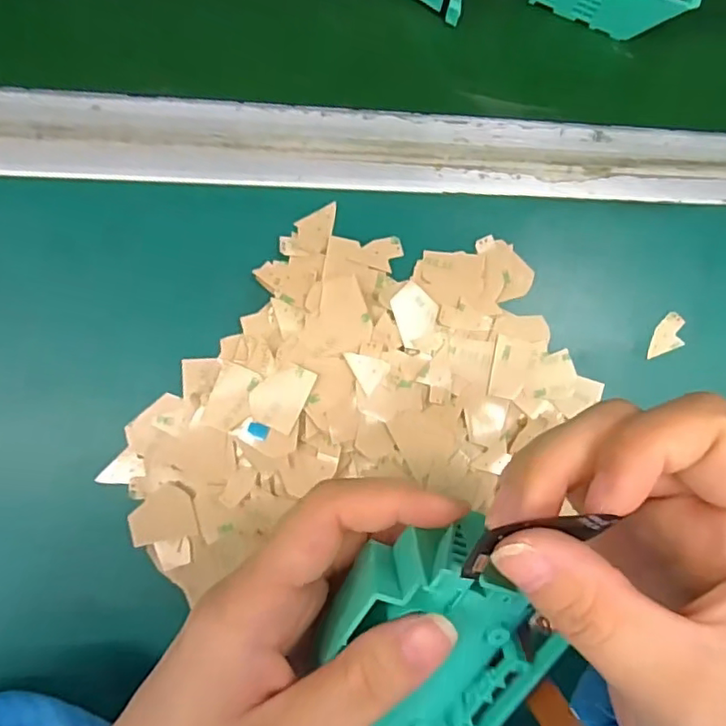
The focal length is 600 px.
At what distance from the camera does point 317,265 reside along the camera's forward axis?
28.0 cm

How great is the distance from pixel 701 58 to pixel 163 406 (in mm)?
329

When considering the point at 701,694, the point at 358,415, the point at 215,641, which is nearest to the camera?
the point at 701,694

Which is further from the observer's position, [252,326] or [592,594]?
[252,326]

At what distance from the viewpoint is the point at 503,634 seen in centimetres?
16.7

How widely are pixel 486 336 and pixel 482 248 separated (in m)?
0.04

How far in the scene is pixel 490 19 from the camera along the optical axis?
0.31 metres

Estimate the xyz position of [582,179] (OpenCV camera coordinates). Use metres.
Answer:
(0.111, -0.093, 0.286)

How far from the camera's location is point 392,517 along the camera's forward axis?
6.72 inches

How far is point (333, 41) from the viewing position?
1.351ft

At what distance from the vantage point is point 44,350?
0.56m

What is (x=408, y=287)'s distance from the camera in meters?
0.28

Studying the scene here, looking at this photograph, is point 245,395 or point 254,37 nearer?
point 245,395

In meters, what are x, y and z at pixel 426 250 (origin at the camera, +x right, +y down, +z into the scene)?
(0.032, -0.054, 0.283)

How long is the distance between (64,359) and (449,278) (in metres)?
0.41

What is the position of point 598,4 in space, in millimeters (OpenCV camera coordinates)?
(115, -174, 275)

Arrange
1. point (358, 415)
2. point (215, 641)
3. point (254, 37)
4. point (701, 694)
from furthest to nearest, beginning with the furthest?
point (254, 37), point (358, 415), point (215, 641), point (701, 694)

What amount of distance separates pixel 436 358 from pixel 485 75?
168 millimetres

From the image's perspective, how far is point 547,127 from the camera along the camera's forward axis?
0.946 ft

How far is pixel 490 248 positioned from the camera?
0.28 meters

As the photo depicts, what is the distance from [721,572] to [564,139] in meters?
0.23

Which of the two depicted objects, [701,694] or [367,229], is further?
[367,229]

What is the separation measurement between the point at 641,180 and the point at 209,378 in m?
0.23
